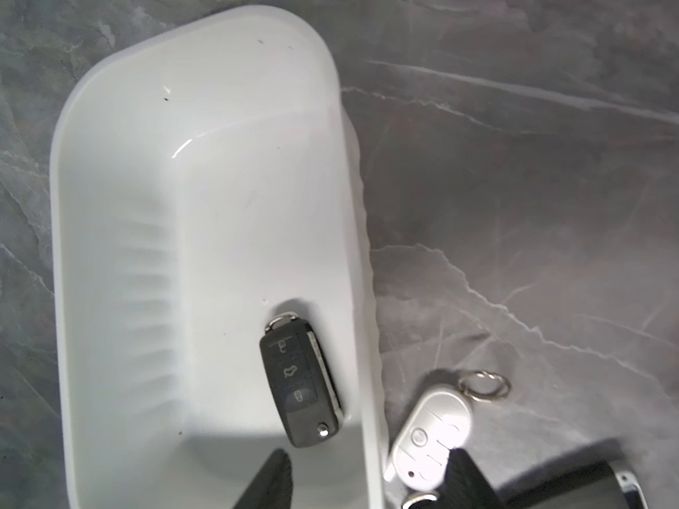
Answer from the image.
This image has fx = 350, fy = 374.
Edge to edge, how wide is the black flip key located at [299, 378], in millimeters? Close to 33 mm.
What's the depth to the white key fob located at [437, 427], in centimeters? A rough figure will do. That's 18 cm.
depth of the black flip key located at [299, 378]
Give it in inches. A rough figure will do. The camera is 7 in from the black flip key located at [299, 378].
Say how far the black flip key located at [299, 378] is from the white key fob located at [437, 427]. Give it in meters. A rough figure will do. About 0.08 m apart.
